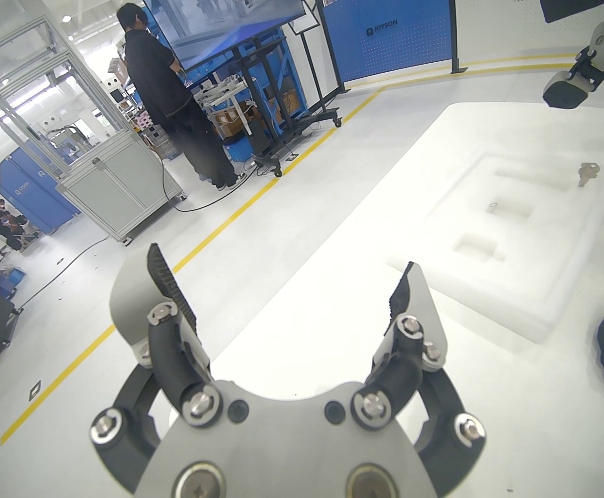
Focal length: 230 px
Q1. Please compute the straight-line distance between pixel (x=468, y=110) and pixel (x=211, y=284). Give it in meters. A rough figure will do.
A1. 1.5

Q2. Find the depth of pixel (x=211, y=284). Give it in meters. A rough figure will do.
A2. 1.5

Q3. What's the depth of pixel (x=384, y=139) in this frame (meters)? A rough figure will do.
A3. 1.9

Q4. How far do you reckon pixel (x=136, y=156) is from pixel (x=353, y=279) (meters)? A rough figure will do.
A4. 3.0

Q5. which is nearer, pixel (x=136, y=156) or pixel (x=412, y=172)
A5. pixel (x=412, y=172)

Q6. How far off is pixel (x=353, y=279) from whoever took this picture (meters)? A rough figure will do.
A6. 0.4

